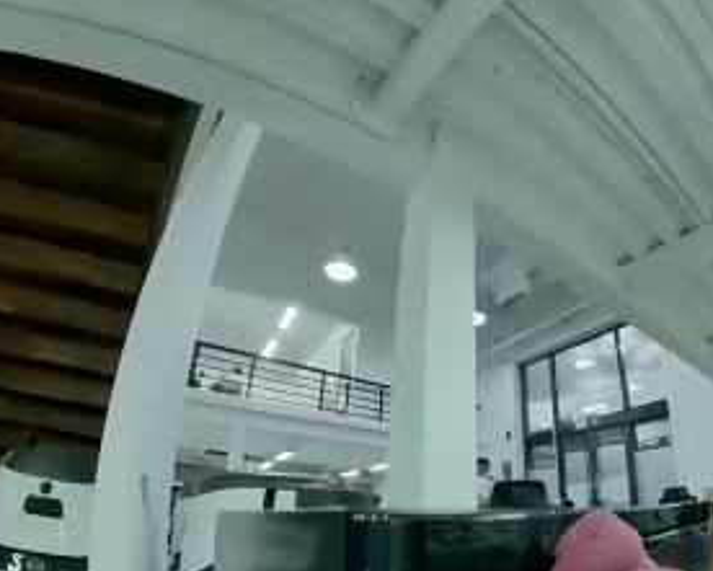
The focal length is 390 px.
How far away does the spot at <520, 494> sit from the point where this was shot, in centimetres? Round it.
173cm
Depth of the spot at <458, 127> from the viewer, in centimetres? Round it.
193cm
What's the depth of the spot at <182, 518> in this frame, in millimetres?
1327mm
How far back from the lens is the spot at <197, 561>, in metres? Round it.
1.17m
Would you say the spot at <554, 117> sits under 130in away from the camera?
yes
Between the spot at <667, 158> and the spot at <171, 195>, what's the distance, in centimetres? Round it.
254cm
